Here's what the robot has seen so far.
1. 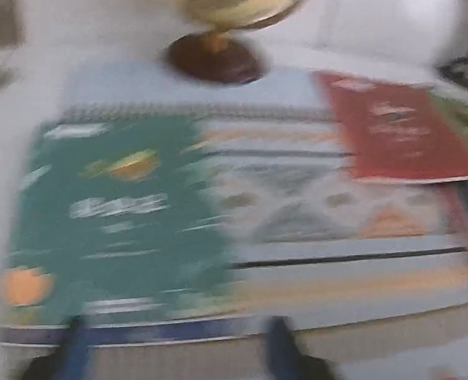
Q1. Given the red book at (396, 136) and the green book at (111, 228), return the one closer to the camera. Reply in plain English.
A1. The green book is closest.

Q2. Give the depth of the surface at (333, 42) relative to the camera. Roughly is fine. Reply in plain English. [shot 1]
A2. Approximately 62 cm.

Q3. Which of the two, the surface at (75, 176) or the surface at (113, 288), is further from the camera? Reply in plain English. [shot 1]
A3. The farther one is the surface at (75, 176).

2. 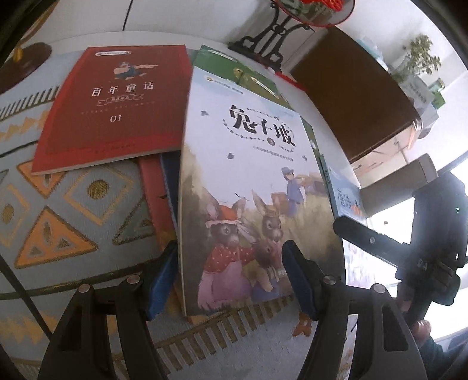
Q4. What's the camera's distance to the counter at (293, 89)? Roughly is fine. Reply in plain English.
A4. 40 cm or so.

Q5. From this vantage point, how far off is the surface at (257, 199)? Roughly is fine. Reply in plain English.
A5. That's 14 cm.

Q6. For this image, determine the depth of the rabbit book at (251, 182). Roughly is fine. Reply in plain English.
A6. 14 cm, roughly.

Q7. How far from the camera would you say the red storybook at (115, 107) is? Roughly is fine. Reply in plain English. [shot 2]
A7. Its depth is about 13 cm.

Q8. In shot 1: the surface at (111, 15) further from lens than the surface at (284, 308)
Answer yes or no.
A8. yes

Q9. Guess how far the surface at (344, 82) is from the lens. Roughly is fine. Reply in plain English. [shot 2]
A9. It's roughly 37 cm from the lens.

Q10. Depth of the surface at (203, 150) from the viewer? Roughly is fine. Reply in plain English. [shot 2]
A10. Roughly 13 cm.

